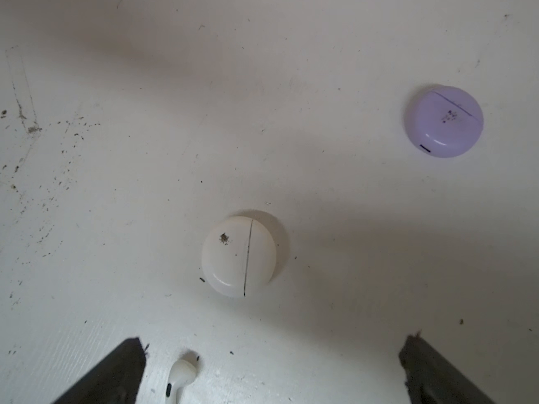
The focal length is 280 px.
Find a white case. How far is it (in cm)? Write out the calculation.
Position in the image: (238, 256)
Opposite edges: (202, 249), (276, 264)
Apparent span = √((276 - 202)² + (264 - 249)²) = 76 px
Real span ≈ 4.9 cm
Depth = focal length · real span / apparent span = 280 · 4.9 / 76 = 18.1 cm
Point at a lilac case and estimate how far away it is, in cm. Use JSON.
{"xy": [444, 121], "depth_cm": 19.3}
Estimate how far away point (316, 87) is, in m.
0.23
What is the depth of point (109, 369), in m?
0.08
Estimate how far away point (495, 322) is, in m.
0.18
